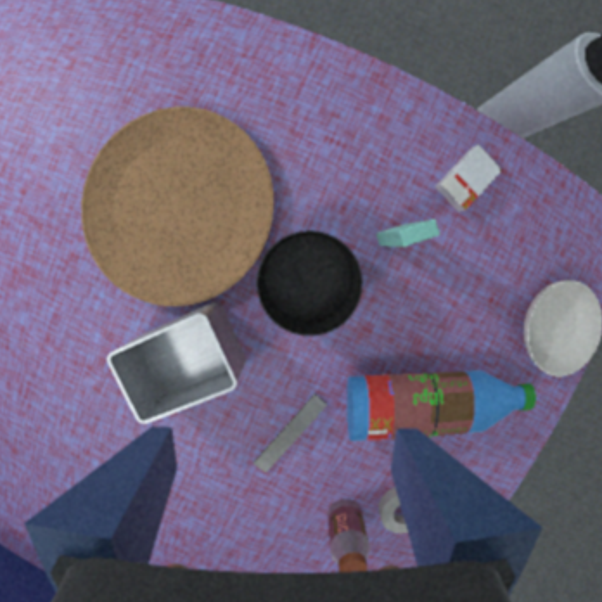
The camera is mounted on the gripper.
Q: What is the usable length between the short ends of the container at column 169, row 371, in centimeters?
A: 10.2
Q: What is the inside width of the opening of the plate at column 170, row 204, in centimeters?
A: 20.2
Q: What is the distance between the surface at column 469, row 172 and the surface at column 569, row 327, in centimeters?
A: 22.0
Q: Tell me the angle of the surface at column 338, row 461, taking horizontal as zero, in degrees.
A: 0
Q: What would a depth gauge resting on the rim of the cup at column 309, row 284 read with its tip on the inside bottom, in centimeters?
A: 6.7
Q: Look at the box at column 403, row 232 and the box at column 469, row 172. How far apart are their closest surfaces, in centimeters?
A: 5.3
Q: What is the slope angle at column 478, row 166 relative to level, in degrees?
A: 0
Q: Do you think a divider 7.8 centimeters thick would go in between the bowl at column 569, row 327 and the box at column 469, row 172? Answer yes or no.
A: yes
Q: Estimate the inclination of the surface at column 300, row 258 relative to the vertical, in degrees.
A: 90
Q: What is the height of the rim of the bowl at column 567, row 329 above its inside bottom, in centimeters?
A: 3.0
